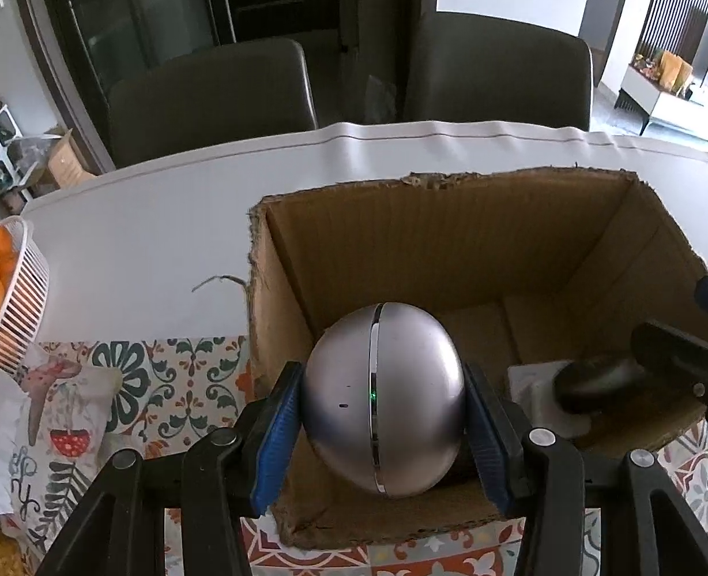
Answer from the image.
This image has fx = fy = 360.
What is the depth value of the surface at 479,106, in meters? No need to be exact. approximately 0.57 m
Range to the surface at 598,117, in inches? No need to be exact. approximately 71 in
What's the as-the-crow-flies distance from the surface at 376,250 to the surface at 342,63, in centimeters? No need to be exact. approximately 146 cm
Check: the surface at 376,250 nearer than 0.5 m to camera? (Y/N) Y
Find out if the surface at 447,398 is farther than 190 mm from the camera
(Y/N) N
